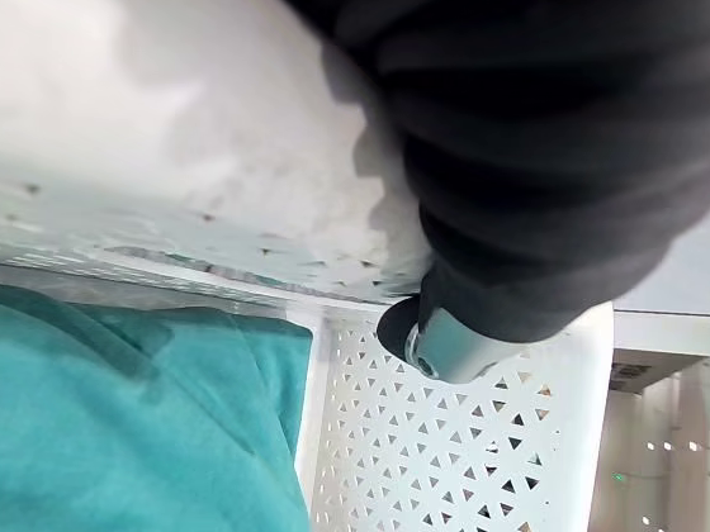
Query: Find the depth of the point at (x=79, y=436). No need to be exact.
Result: ~111 mm
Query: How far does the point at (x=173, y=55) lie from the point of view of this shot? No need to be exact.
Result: ~42 mm
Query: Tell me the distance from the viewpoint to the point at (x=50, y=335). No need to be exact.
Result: ~111 mm
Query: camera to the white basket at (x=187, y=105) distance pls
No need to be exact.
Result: ~45 mm
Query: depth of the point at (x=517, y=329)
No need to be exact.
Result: ~72 mm
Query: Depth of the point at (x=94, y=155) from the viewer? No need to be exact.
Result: ~45 mm
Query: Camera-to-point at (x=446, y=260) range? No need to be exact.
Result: ~63 mm
